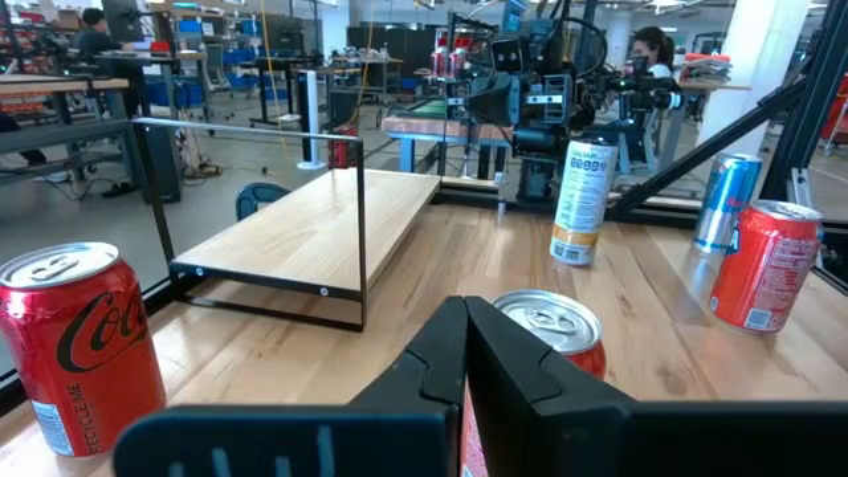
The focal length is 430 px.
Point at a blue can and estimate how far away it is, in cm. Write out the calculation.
Position in the image: (737, 167)
Edges: (709, 251), (741, 154)
Size in pixels = sqrt((741 - 709)^2 + (251 - 154)^2) = 102 px
True size: about 13.6 cm
Distance from the camera = focal length * true size / size in pixels = 430 * 13.6 / 102 = 57.3 cm
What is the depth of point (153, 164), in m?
0.380
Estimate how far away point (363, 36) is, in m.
4.342
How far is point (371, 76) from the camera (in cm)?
436.4
